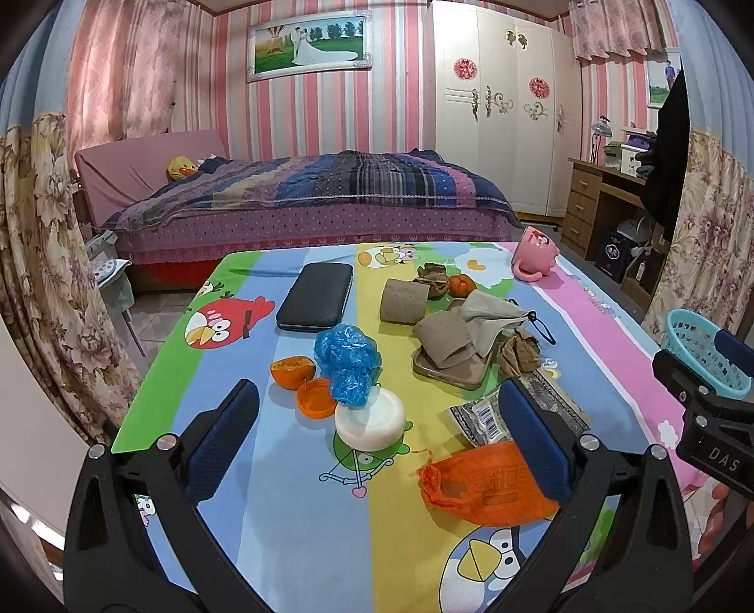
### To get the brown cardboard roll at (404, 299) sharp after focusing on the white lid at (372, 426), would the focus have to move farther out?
yes

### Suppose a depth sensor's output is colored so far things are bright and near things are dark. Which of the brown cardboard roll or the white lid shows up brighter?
the brown cardboard roll

